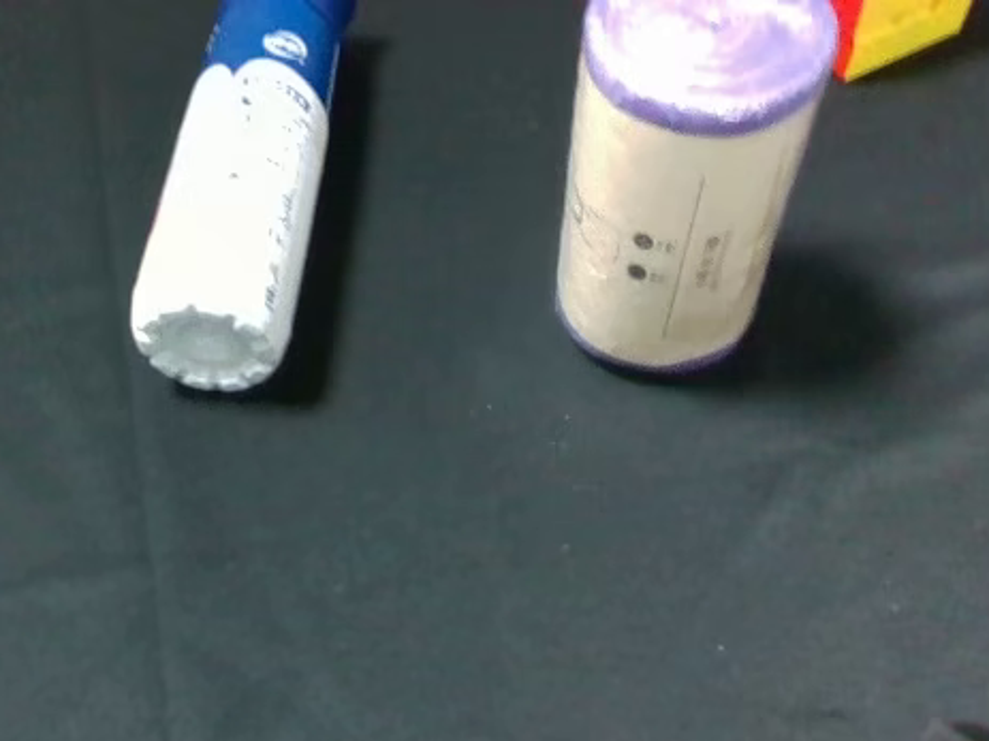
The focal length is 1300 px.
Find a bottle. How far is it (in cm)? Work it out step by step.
Pixel: (242, 201)
Edge pixels: (167, 173), (316, 203)
Span in the image = √((316 − 167)² + (203 − 173)²) = 152 px
Physical span ≈ 5.0 cm
Distance from the camera = focal length × physical span ÷ span in the image = 1300 × 5.0 ÷ 152 = 42.8 cm
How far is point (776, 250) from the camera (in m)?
0.45
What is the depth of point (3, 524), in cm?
41.5
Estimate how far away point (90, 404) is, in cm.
43.7
